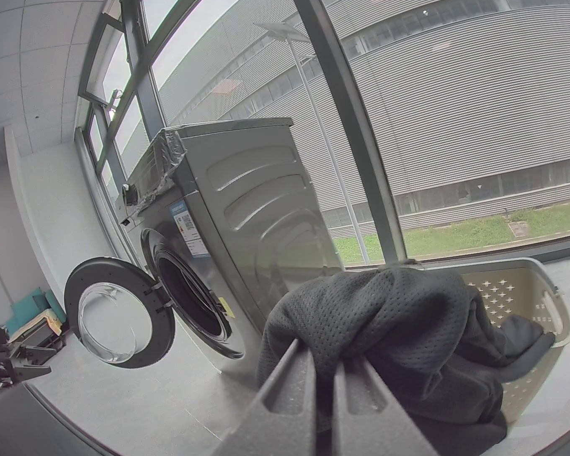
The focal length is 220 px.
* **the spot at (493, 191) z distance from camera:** 0.64 m
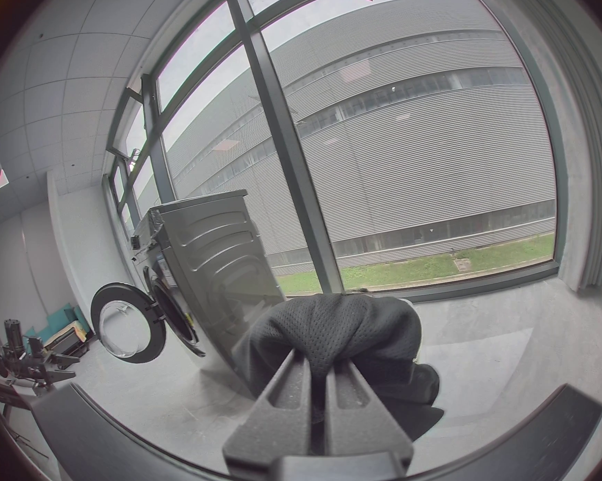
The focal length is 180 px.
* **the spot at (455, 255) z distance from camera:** 0.77 m
